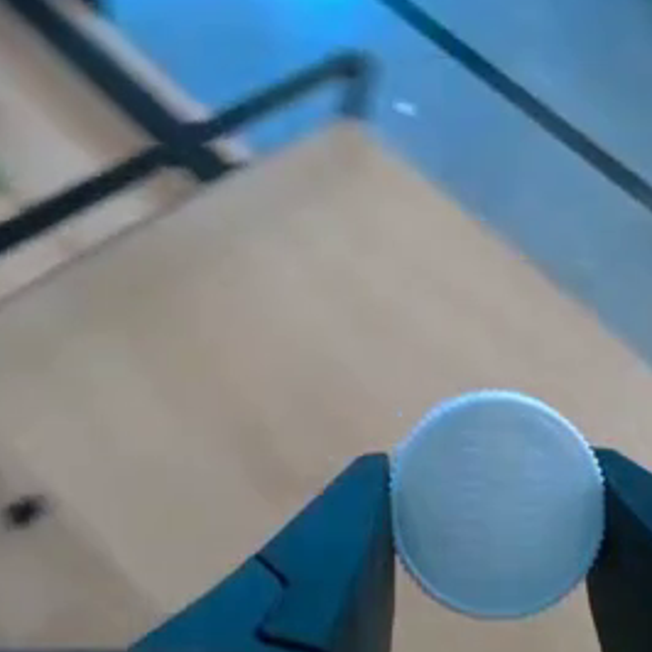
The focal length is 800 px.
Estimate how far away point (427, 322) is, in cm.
30.5
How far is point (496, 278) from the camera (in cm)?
32.5
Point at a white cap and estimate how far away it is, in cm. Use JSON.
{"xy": [496, 479], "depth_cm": 9.3}
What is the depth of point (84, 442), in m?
0.249
